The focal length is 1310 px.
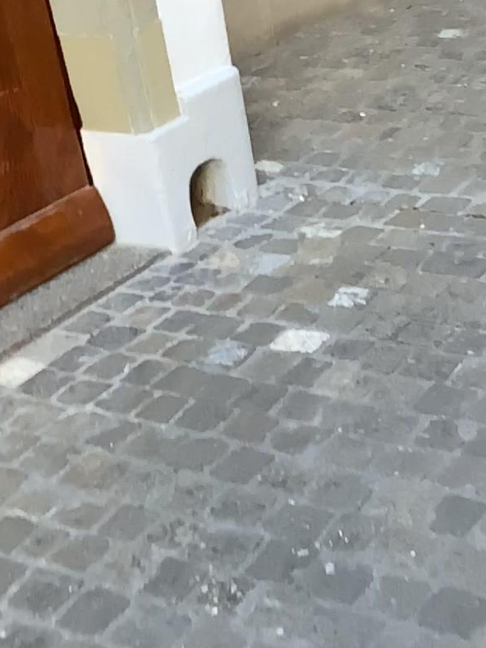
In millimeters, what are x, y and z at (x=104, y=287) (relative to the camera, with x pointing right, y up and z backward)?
(-320, 82, -3089)

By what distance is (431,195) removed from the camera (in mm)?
3276

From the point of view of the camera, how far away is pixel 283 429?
7.93ft

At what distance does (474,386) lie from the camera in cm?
244

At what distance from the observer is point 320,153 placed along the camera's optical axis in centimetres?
367

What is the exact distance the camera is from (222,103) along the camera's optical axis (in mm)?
3241

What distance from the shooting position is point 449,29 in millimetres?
4440

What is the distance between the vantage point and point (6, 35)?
2993mm

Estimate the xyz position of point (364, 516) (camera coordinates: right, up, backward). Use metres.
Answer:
(0.20, -0.32, -2.15)

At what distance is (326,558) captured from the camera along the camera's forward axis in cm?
206

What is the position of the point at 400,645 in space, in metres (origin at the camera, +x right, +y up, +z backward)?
(0.23, -0.46, -1.85)

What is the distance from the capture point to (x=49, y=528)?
7.41 ft
